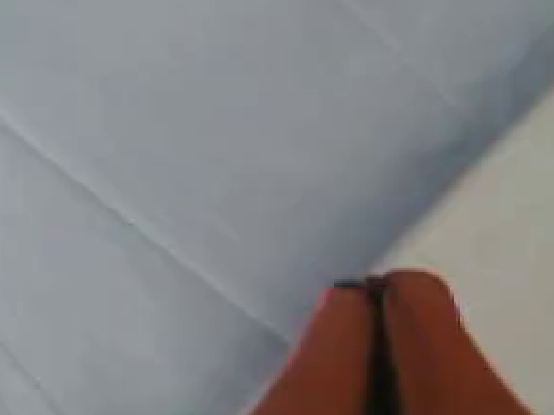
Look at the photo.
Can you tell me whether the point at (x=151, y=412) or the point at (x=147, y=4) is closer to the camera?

the point at (x=147, y=4)

